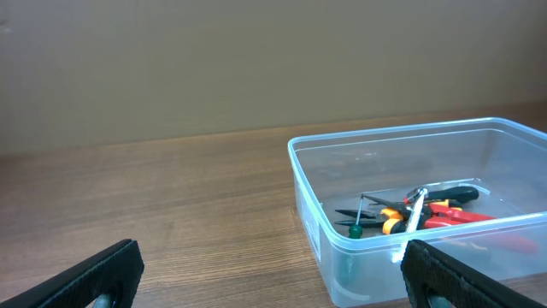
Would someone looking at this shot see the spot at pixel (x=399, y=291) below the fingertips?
Yes.

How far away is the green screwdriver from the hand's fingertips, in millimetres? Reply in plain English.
Looks like 244 millimeters.

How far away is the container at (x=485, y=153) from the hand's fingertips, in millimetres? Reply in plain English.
Looks like 430 millimeters.

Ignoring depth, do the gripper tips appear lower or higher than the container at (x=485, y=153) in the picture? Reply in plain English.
In the picture, the gripper tips appear lower than the container at (x=485, y=153).

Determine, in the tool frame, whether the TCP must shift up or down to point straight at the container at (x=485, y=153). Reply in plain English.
The gripper should go down.

